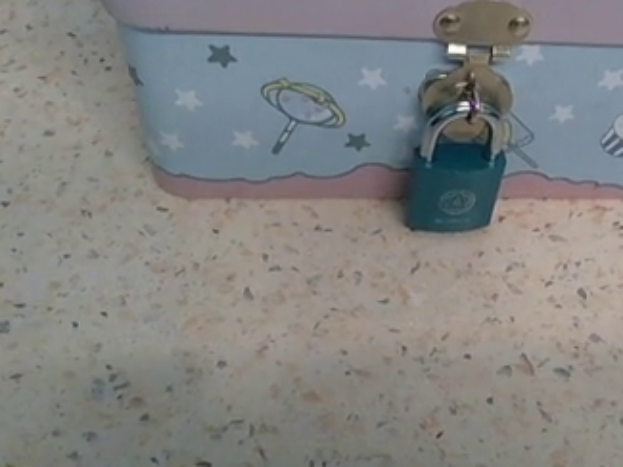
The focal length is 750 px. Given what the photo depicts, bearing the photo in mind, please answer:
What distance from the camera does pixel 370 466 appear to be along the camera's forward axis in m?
0.170

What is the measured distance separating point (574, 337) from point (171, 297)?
106 millimetres

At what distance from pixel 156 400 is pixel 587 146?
0.438 ft

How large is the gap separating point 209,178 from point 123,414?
0.227 feet

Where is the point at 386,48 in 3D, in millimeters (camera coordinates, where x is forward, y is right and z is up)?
(177, 18, 44)

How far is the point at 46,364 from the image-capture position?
188 millimetres

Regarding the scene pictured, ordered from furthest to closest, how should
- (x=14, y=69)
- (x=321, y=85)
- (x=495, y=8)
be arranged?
(x=14, y=69)
(x=321, y=85)
(x=495, y=8)

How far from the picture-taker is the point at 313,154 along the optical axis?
206 millimetres

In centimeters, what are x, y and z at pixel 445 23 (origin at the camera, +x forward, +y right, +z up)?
(17.0, 3.1, 4.8)

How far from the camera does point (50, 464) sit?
172 millimetres

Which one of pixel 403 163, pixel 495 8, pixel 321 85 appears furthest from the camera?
pixel 403 163

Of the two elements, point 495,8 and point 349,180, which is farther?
point 349,180

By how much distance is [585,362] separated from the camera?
0.185 meters

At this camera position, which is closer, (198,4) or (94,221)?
(198,4)

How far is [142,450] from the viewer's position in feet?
0.569

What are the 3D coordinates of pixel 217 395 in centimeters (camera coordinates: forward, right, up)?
(18.2, -2.2, -3.9)

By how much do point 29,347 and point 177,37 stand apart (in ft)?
0.275

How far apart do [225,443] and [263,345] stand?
0.087 feet

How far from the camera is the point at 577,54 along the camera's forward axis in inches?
6.94

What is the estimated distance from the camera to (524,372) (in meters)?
0.184

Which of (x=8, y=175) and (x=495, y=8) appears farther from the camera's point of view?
(x=8, y=175)

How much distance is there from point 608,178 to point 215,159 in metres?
0.115

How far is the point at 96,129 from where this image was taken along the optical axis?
0.239m
